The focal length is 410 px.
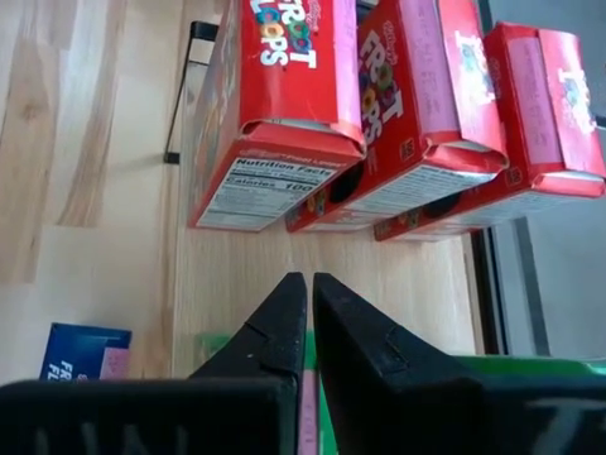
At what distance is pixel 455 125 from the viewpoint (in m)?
0.142

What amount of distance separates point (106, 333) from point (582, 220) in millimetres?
2104

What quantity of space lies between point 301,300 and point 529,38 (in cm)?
15.4

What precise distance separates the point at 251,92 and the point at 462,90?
0.251 feet

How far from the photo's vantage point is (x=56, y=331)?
0.684 ft

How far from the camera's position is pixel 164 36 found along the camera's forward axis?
0.404 m

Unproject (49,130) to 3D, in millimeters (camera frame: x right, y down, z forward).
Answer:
(-218, -83, 341)

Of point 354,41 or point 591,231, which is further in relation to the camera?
point 591,231

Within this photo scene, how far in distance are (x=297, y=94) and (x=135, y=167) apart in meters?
0.286

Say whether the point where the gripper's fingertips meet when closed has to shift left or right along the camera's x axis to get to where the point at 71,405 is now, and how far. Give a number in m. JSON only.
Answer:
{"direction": "left", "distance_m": 0.023}

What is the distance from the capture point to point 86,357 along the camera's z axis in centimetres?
20.9

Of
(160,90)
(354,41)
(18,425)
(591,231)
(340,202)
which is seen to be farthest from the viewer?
(591,231)

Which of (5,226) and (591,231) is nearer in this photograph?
(5,226)

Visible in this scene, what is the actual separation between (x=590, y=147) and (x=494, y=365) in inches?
3.78

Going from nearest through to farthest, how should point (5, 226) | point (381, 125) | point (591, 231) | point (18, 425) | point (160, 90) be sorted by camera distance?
point (18, 425) → point (381, 125) → point (5, 226) → point (160, 90) → point (591, 231)

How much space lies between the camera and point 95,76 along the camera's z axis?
368 millimetres

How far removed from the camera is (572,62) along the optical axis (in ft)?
0.571

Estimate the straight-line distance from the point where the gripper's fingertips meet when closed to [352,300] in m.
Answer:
0.023

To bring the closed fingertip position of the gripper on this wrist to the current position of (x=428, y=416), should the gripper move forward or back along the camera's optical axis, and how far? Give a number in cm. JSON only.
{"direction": "back", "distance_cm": 6.4}

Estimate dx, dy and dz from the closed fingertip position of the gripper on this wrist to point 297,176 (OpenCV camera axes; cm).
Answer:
(-0.6, -3.7, 3.9)

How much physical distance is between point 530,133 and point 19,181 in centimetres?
35.7

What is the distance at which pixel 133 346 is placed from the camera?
329 mm

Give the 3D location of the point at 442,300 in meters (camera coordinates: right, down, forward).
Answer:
(0.091, 0.048, 0.277)

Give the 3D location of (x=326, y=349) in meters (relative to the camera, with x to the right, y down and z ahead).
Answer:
(0.005, 0.026, 0.089)

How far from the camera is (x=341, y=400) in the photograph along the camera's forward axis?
7.9 centimetres

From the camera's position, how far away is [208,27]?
22.0 cm

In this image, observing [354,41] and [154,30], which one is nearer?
[354,41]
